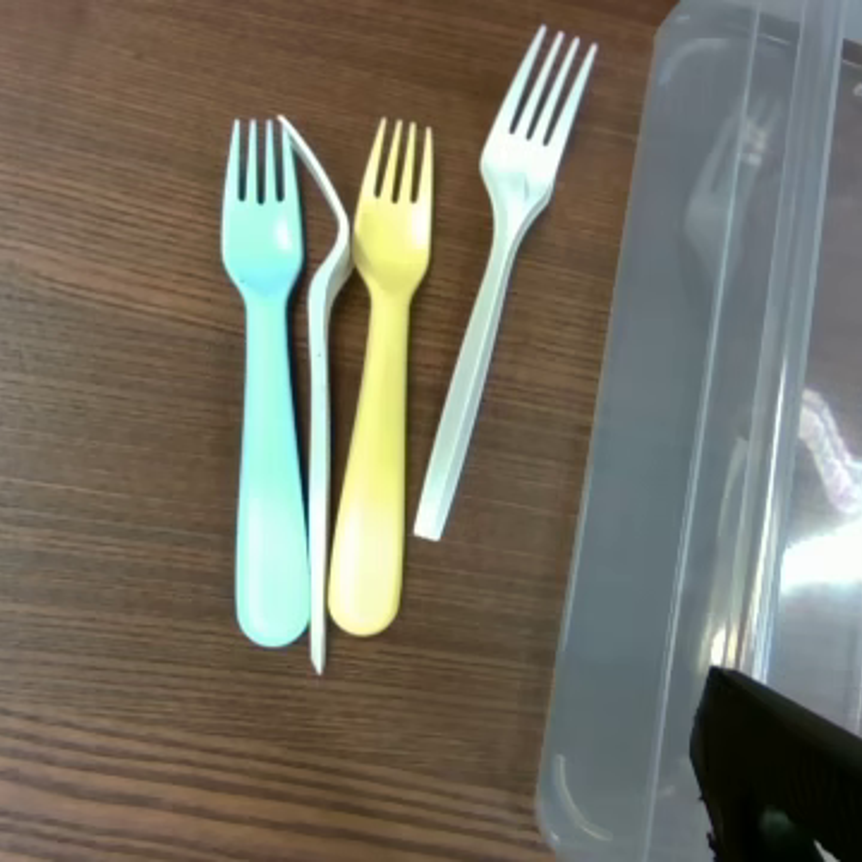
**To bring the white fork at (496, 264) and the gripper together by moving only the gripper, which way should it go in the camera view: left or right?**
right

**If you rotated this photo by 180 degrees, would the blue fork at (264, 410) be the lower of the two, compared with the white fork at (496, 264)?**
no

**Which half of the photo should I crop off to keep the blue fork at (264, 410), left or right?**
right

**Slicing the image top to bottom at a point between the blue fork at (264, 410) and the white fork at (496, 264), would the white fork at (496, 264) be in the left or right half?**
right

